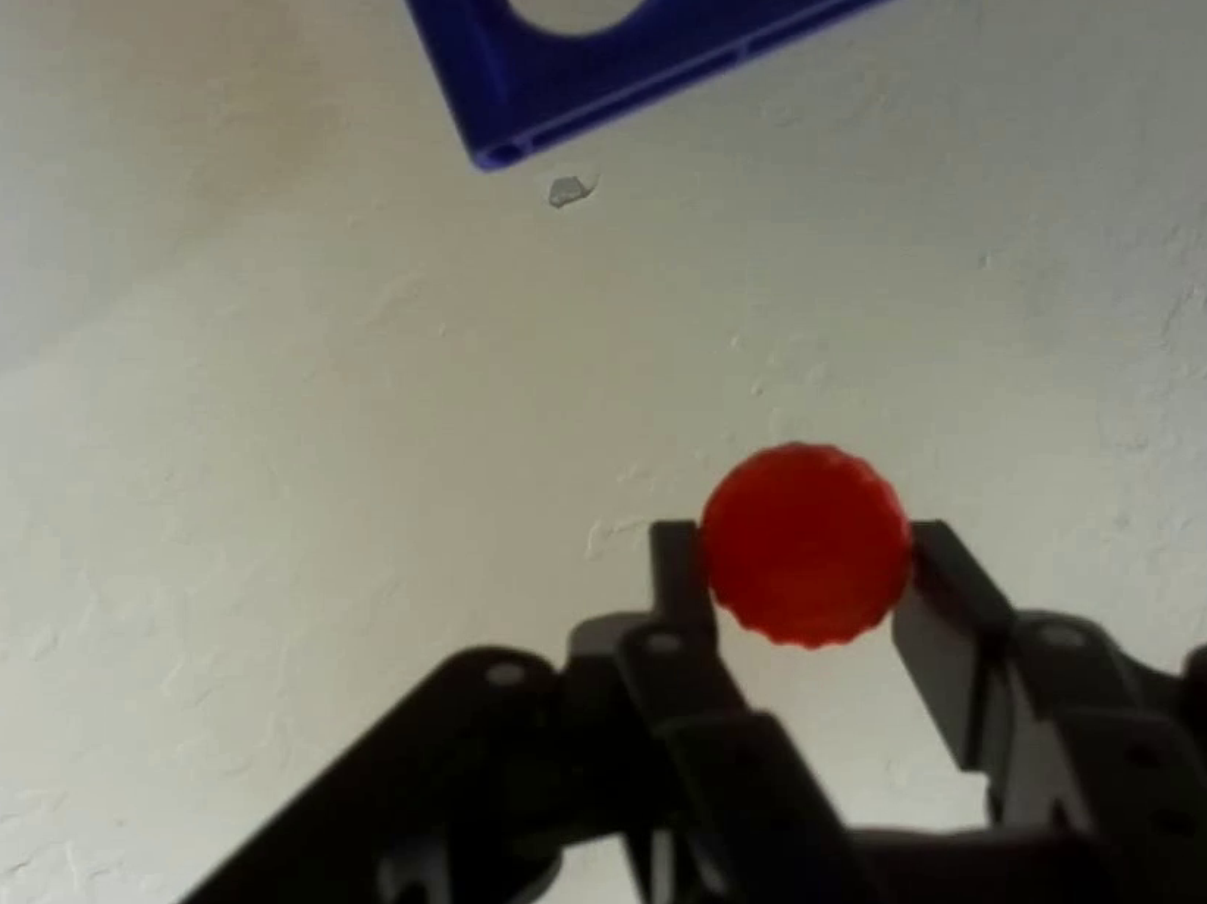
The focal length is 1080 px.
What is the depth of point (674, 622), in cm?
13.0
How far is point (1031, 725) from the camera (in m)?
0.110
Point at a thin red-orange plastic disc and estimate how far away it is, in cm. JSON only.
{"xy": [805, 536], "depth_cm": 15.2}
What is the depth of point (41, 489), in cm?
36.7
